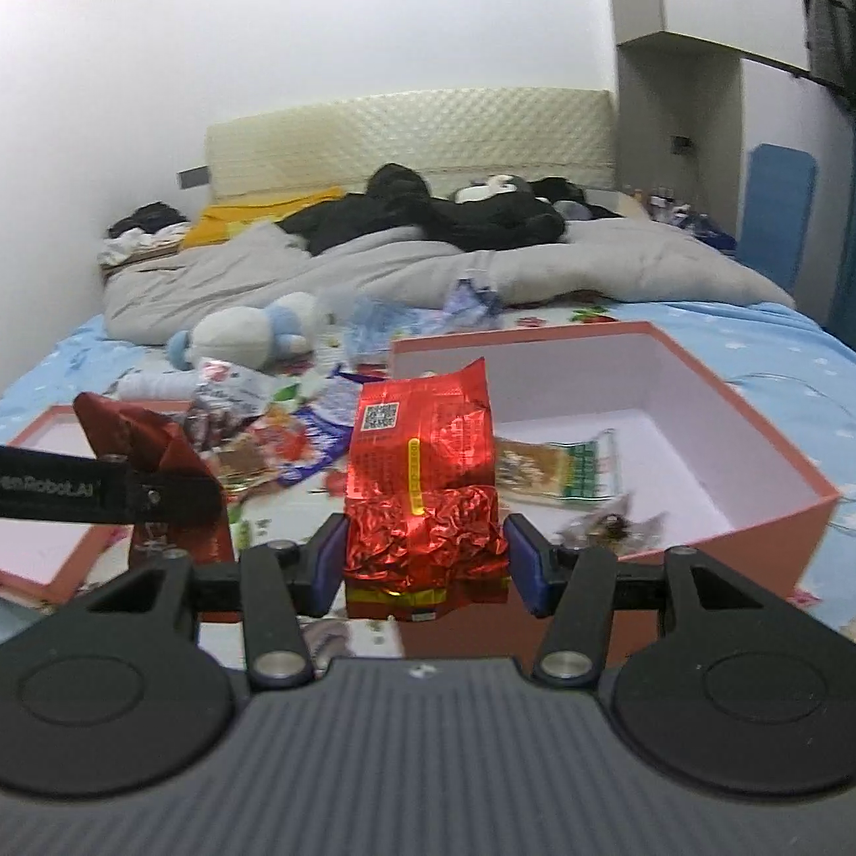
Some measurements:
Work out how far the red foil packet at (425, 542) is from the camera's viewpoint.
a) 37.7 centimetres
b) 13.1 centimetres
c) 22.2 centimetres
b) 13.1 centimetres

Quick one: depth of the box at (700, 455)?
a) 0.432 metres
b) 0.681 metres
a) 0.432 metres

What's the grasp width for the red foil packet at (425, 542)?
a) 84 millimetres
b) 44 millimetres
b) 44 millimetres

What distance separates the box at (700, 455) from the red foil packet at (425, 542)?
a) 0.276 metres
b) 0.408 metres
b) 0.408 metres

